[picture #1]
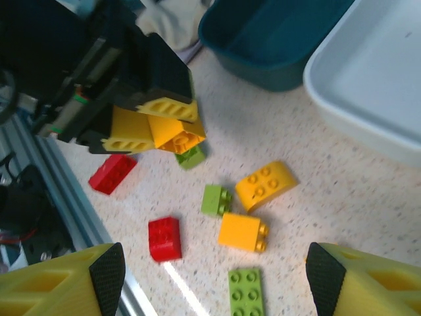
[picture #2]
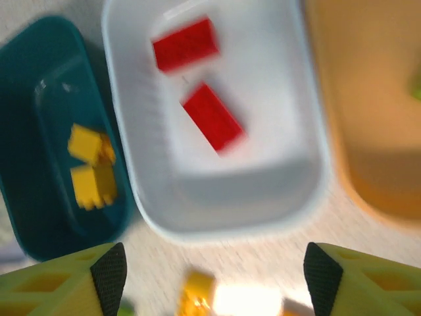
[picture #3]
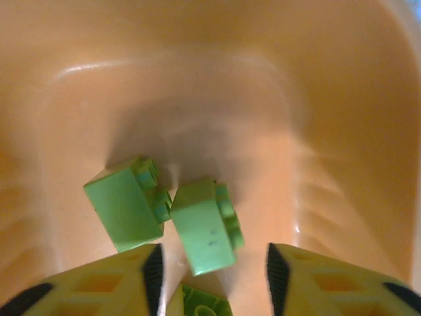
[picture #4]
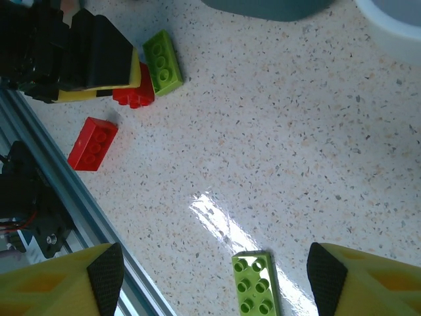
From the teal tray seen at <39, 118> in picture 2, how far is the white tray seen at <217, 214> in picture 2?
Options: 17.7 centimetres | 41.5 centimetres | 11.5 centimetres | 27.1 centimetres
27.1 centimetres
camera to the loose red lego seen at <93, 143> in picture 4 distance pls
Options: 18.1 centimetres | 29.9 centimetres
29.9 centimetres
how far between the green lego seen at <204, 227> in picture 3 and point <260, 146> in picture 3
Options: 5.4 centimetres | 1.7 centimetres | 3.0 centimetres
5.4 centimetres
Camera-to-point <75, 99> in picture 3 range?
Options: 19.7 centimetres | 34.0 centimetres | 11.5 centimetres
11.5 centimetres
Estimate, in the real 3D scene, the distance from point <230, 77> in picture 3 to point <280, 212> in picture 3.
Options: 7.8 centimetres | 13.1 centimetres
7.8 centimetres
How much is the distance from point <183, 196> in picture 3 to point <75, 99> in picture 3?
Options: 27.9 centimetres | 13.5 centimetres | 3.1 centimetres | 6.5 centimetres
6.5 centimetres
